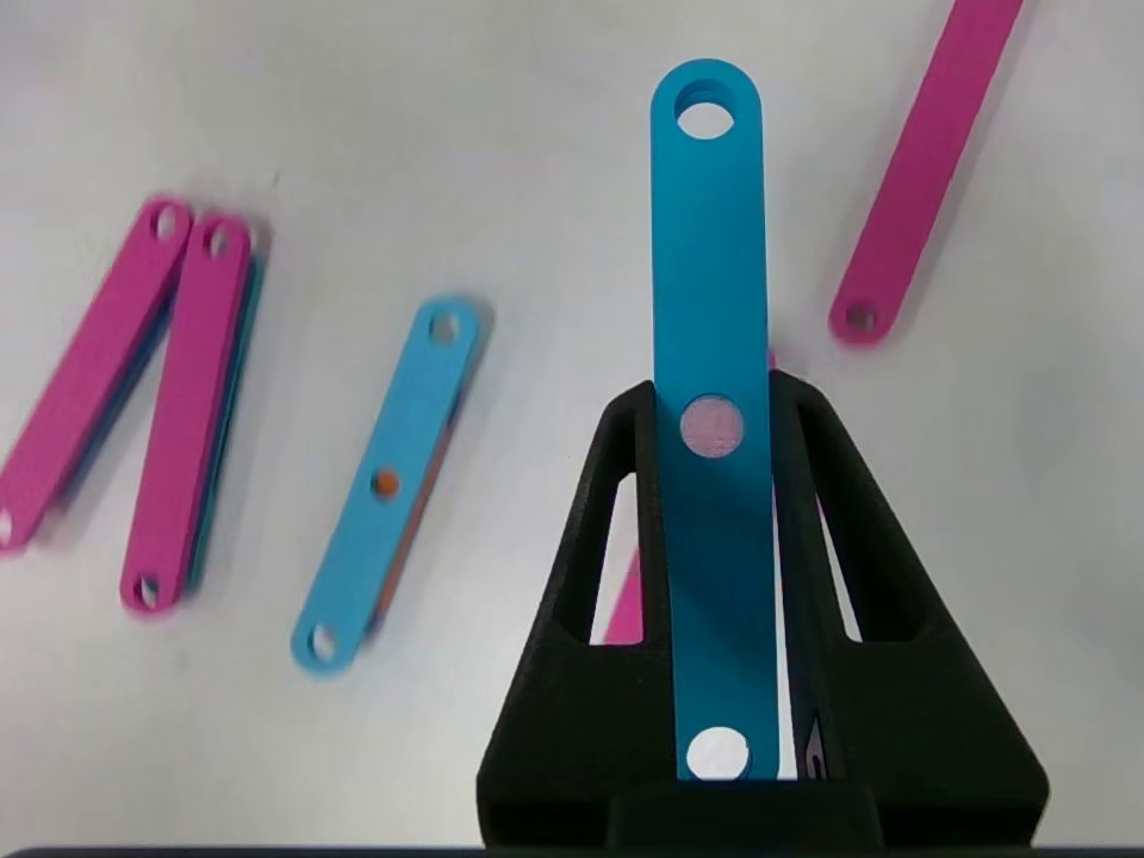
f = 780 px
The long pink strip located at [213, 269] lies at roughly 0.242 m from the camera.
At full length, the long pink strip located at [213, 269] measures close to 0.127 m.
